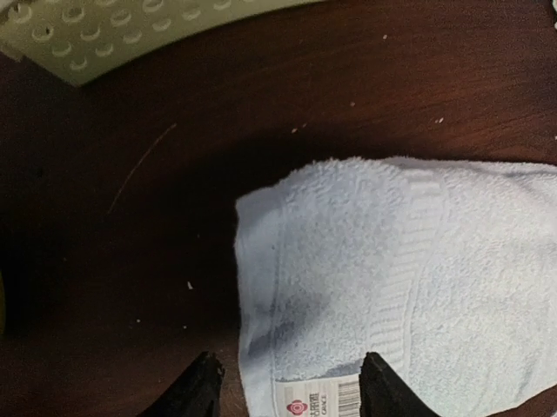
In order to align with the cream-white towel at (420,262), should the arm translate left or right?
From what I can see, right.
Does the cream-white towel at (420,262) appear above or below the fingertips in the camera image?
In the camera image, the cream-white towel at (420,262) is above the fingertips.
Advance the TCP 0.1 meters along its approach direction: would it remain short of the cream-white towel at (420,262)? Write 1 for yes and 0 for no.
0
